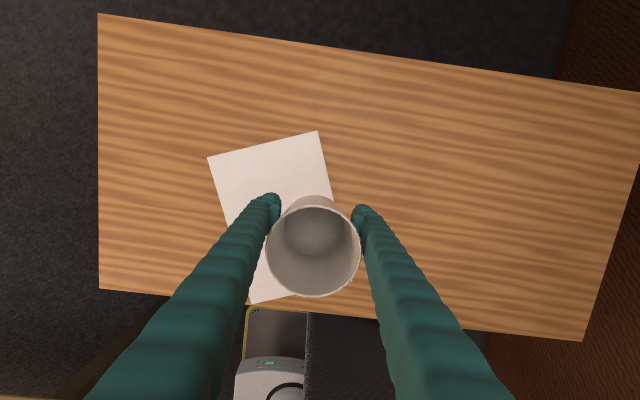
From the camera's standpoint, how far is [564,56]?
127.7 cm

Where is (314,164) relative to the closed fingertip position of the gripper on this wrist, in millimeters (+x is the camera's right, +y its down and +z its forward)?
(-7, -101, 277)

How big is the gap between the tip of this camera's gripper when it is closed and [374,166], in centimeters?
32.5

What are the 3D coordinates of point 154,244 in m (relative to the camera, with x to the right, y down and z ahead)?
(-0.383, 0.103, 0.607)

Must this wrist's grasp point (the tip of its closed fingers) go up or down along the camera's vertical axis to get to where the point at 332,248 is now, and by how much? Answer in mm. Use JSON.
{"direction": "down", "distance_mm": 36}

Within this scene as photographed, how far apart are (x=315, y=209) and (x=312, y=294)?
0.10 meters

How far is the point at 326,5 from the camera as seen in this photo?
4.115ft

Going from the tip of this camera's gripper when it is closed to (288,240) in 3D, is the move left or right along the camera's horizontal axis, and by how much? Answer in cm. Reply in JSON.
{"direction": "left", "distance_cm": 3.2}

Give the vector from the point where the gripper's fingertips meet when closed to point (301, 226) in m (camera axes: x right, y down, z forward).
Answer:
(-0.017, 0.009, 0.009)

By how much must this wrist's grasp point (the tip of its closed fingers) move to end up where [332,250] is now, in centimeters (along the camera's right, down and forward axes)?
(2.0, 3.8, 1.2)

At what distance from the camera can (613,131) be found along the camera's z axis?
0.58 m

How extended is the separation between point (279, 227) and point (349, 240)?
0.246 feet

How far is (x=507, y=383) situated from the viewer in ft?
4.49

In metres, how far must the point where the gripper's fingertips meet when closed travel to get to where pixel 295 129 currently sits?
0.32

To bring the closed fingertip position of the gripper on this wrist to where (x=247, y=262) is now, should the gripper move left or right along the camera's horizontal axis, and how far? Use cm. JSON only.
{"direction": "left", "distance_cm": 3.2}

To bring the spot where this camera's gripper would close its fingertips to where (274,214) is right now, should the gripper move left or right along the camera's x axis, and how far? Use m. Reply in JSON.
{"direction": "left", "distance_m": 0.041}

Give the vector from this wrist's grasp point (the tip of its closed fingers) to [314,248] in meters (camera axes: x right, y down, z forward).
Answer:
(-0.001, 0.036, 0.013)

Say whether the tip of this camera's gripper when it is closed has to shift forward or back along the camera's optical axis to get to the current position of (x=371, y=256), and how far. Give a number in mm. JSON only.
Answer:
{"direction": "back", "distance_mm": 106}

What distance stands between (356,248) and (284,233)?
0.10m

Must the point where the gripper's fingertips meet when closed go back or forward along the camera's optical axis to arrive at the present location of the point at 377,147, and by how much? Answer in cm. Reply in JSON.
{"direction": "forward", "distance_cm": 27.6}
